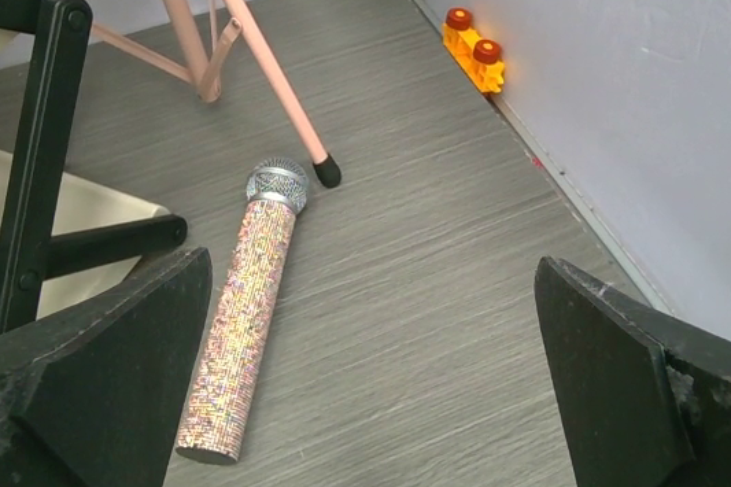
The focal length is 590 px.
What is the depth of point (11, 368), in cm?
7.5
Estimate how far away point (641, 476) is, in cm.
8.9
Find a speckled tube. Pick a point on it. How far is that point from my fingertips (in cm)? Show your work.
Where the fingertips would meet: pixel (367, 268), depth ≈ 14.9 cm
Speckled tube: pixel (211, 431), depth ≈ 34.9 cm
Ahead = object depth - fingertip depth = 34.9 - 14.9 = 20.0 cm
Right of the fingertips ≈ -9.6 cm
Down from the fingertips ≈ 12.0 cm
Straight-line distance = sqrt(ahead^2 + right^2 + down^2) = sqrt(20.0^2 + (-9.6)^2 + 12.0^2) = 25.2 cm
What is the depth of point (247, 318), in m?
0.40
